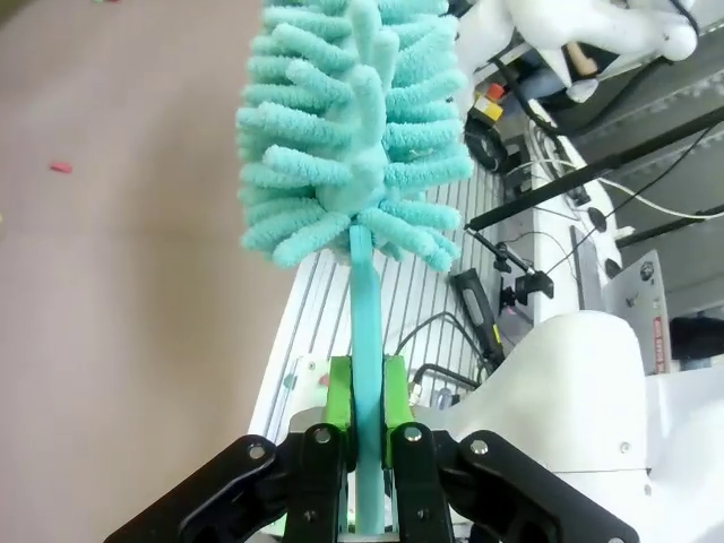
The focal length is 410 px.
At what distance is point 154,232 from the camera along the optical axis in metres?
0.325

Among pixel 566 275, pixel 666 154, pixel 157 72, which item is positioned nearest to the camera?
pixel 157 72

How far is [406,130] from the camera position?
0.412 ft

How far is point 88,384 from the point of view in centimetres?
26.1

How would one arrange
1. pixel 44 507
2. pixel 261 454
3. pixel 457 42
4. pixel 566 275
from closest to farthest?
pixel 261 454
pixel 44 507
pixel 457 42
pixel 566 275

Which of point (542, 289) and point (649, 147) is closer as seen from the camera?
point (649, 147)

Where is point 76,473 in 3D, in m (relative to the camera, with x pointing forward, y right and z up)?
(0.233, -0.219, -0.150)

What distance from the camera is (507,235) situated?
92.1 cm

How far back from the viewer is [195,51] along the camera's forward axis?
38.9 centimetres

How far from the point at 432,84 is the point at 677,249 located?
9.631ft

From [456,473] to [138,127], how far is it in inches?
15.26

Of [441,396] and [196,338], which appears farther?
[441,396]

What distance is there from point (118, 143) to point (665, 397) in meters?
0.801

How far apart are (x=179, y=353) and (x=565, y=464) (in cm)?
30.7

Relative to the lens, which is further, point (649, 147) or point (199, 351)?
point (649, 147)

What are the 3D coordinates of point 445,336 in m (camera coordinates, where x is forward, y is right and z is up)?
(0.716, 0.146, -0.105)

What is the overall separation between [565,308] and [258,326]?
0.719 m

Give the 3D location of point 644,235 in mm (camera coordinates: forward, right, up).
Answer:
(1191, 979, 145)

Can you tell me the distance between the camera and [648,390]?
0.541 m

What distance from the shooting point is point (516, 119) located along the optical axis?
3.296ft

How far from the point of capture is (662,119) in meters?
2.517

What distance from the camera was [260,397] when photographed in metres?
0.357

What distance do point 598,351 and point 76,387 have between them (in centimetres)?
39.4
